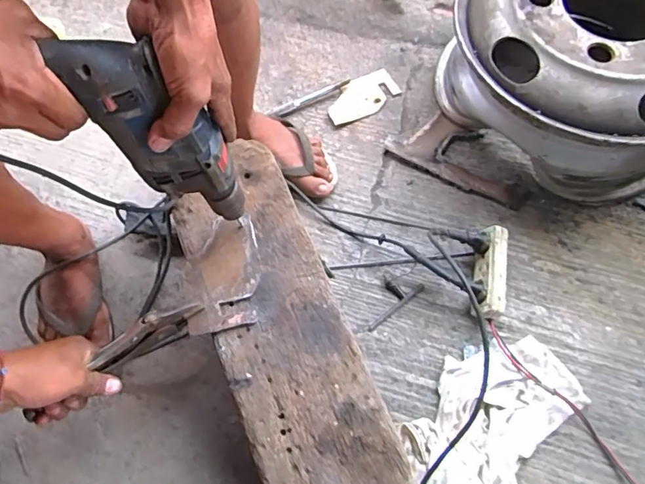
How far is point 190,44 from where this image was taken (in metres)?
0.356

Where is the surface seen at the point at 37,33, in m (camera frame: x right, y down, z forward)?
(-0.212, -0.155, 0.360)

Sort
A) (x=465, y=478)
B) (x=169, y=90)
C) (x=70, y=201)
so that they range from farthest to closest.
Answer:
(x=70, y=201), (x=465, y=478), (x=169, y=90)

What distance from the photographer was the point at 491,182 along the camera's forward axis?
82.3cm

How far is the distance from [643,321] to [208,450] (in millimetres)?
654

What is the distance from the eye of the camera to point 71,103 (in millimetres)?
372

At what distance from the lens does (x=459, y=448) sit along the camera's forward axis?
61.0 cm

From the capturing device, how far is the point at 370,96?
913 millimetres

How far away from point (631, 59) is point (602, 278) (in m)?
0.317

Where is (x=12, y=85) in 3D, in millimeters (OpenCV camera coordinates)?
(-214, -108, 333)

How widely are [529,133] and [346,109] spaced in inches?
12.95

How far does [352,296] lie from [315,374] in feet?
0.732

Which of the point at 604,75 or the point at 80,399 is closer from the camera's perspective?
the point at 80,399

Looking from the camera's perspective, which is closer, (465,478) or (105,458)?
(465,478)

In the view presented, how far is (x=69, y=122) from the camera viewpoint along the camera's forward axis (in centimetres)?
38.2

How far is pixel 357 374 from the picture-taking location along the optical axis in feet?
1.754

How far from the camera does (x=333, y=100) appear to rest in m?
0.917

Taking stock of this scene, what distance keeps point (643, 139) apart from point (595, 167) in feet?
0.351

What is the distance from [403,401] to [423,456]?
0.271 ft

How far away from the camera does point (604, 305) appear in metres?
0.725

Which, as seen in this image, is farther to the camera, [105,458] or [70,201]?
[70,201]

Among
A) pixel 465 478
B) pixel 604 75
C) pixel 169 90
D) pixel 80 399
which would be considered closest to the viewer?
pixel 169 90

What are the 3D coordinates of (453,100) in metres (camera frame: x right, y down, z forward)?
(0.229, -0.248, 0.843)
